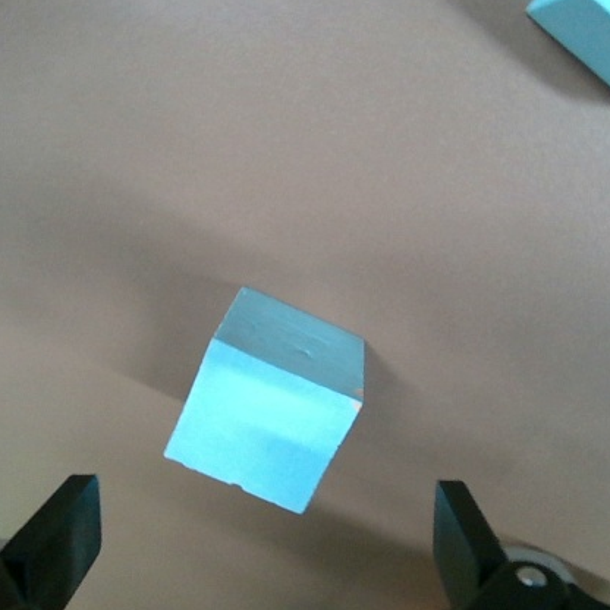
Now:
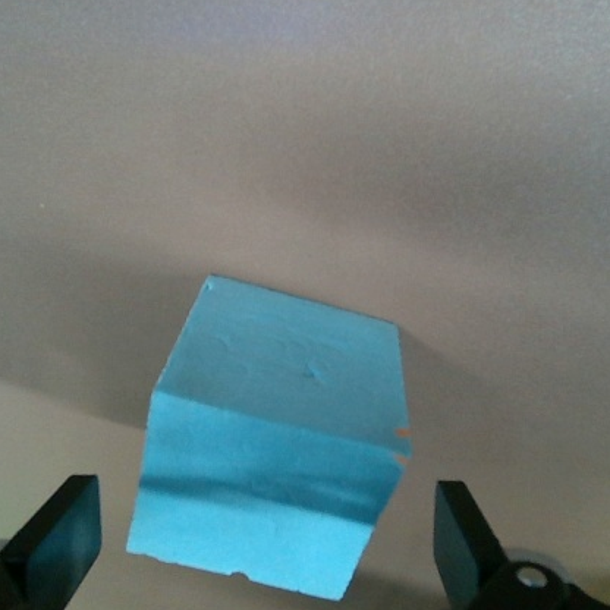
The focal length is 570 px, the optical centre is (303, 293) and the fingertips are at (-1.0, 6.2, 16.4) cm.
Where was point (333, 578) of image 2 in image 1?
[300, 494]
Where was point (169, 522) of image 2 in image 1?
[199, 436]
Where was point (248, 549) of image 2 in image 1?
[247, 464]
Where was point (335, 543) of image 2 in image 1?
[305, 465]
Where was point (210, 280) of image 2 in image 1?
[244, 289]
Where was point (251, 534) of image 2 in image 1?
[251, 452]
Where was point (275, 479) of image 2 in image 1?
[274, 412]
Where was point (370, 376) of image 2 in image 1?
[342, 361]
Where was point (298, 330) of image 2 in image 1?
[299, 328]
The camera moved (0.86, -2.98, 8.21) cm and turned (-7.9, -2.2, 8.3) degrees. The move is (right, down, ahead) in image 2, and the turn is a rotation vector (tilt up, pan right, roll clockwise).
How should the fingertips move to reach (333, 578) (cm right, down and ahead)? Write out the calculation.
Same point in image 1: (300, 494)
Lens distortion: small
Corrected for the turn = (300, 494) rotated by (7.9, 2.2, -8.3) degrees = (344, 407)
Parallax in y = 407 - 578 = -171 px
Pixels from centre = 407 - 293 = 114 px
Depth = (focal length * move down - pixels from centre * move ahead) / parallax = (570 * (-2.98) - 114 * 8.21) / (-171) = (-1698.6 - 935.94) / (-171) = -2634.54 / (-171) = 15.4 cm
Right of the camera = (x - centre x) * depth / focal length = (333 - 303) * 15.4 / 570 = 0.8 cm
Down from the camera = (y - centre y) * depth / focal length = (578 - 293) * 15.4 / 570 = 7.7 cm
From the fingertips = (right, down, depth) - fingertips = (0.8, 7.7, 15.4) - (-1.0, 6.2, 16.4) = (1.8, 1.5, -1.0) cm
Would closing now pinch that exact spot? maybe
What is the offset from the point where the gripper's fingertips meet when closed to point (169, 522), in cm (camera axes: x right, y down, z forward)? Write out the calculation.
Same point in image 1: (199, 436)
Lens distortion: small
Corrected for the turn = (199, 436) rotated by (7.9, 2.2, -8.3) degrees = (239, 366)
Parallax in y = 366 - 522 = -156 px
Pixels from centre = 366 - 293 = 73 px
Depth = (focal length * move down - pixels from centre * move ahead) / parallax = (570 * (-2.98) - 73 * 8.21) / (-156) = (-1698.6 - 599.33) / (-156) = -2297.93 / (-156) = 14.7 cm
Right of the camera = (x - centre x) * depth / focal length = (169 - 303) * 14.7 / 570 = -3.5 cm
Down from the camera = (y - centre y) * depth / focal length = (522 - 293) * 14.7 / 570 = 5.9 cm
From the fingertips = (right, down, depth) - fingertips = (-3.5, 5.9, 14.7) - (-1.0, 6.2, 16.4) = (-2.5, -0.3, -1.7) cm
Would closing now pinch that exact spot? maybe
